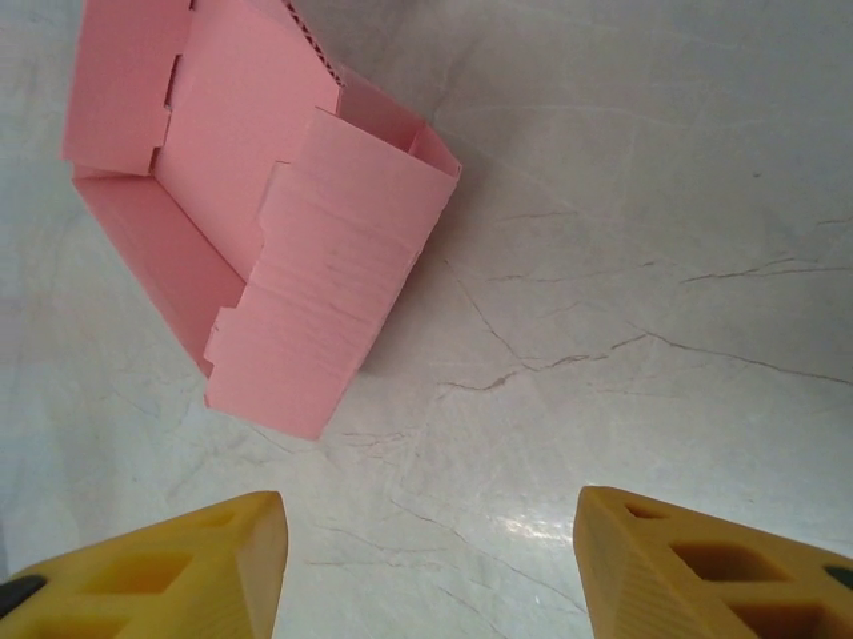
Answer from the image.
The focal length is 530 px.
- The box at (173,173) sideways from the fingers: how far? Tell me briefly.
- Looks like 4.8 in to the left.
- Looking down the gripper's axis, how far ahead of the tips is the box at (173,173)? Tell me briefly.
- Still 7.4 in.
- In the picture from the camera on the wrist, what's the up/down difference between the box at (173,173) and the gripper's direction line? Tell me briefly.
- Offset is 1.0 in up.
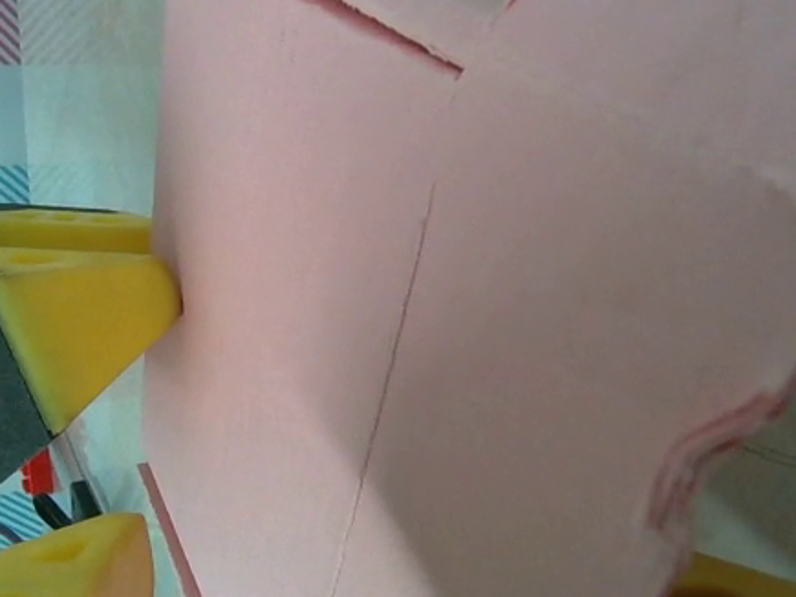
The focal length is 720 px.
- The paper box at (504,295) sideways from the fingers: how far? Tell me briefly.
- Looks like 0.7 in to the right.
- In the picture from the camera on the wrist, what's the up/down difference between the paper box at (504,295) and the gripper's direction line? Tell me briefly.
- Offset is 1.6 in up.
